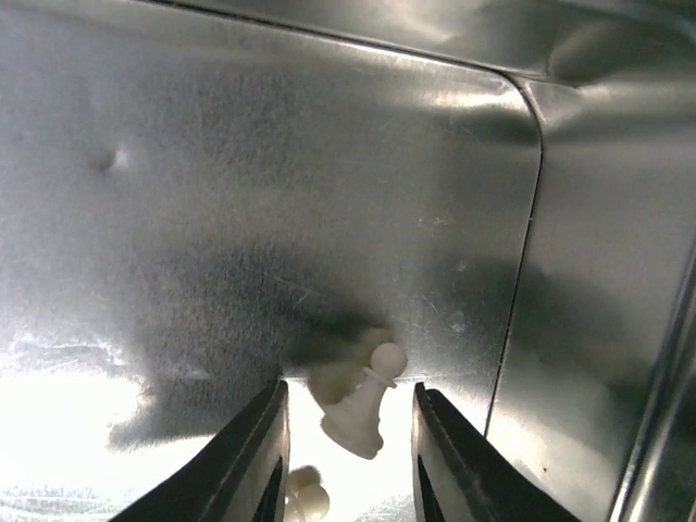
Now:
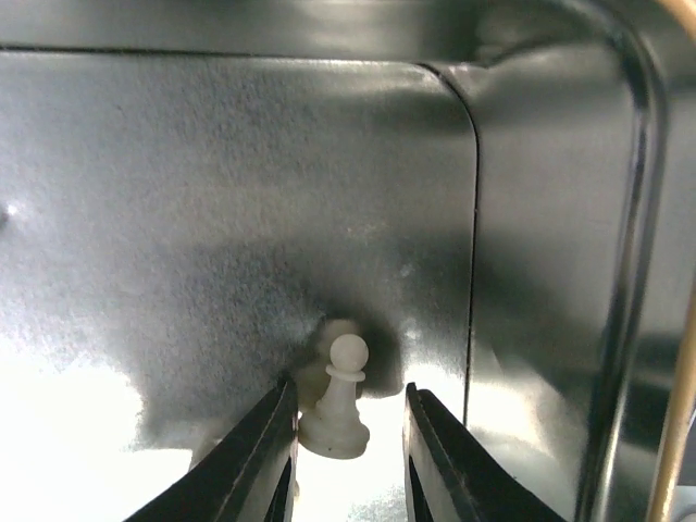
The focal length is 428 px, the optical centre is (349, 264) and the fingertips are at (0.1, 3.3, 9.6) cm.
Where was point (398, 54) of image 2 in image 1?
[476, 59]
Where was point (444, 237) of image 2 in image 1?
[491, 248]
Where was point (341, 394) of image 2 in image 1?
[371, 393]
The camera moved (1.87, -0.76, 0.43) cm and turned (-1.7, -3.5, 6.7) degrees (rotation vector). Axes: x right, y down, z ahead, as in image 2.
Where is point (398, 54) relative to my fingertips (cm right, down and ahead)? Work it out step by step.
Match in image 1: (476, 59)
Lens distortion: small
With the camera's turn undone = (476, 59) rotated by (1.7, 3.5, -6.7) degrees = (481, 24)
Shift in x = 481 - 398 = 83 px
Pixels from centre = 481 - 349 = 132 px
Depth = (focal length * move right - pixels from centre * move ahead) / shift = (428 * 1.87 - 132 * 0.43) / 83 = (800.36 - 56.76) / 83 = 743.6 / 83 = 9.0 cm
Right of the camera = (x - centre x) * depth / focal length = (398 - 349) * 9.0 / 428 = 1.0 cm
Down from the camera = (y - centre y) * depth / focal length = (54 - 264) * 9.0 / 428 = -4.4 cm
From the fingertips = (right, down, depth) - fingertips = (1.0, -4.4, 9.0) - (0.1, 3.3, 9.6) = (0.9, -7.7, -0.6) cm
If I closed now, would that point be between the fingertips? no
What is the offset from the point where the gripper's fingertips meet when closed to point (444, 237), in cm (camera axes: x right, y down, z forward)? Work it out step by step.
Match in image 1: (491, 248)
Lens distortion: small
With the camera's turn undone = (491, 248) rotated by (1.7, 3.5, -6.7) degrees = (517, 216)
Shift in x = 517 - 444 = 73 px
Pixels from centre = 517 - 349 = 168 px
Depth = (focal length * move right - pixels from centre * move ahead) / shift = (428 * 1.87 - 168 * 0.43) / 73 = (800.36 - 72.24) / 73 = 728.12 / 73 = 10.0 cm
Right of the camera = (x - centre x) * depth / focal length = (444 - 349) * 10.0 / 428 = 2.2 cm
Down from the camera = (y - centre y) * depth / focal length = (237 - 264) * 10.0 / 428 = -0.6 cm
From the fingertips = (right, down, depth) - fingertips = (2.2, -0.6, 10.0) - (0.1, 3.3, 9.6) = (2.1, -3.9, 0.4) cm
If I closed now, would that point be between the fingertips? no
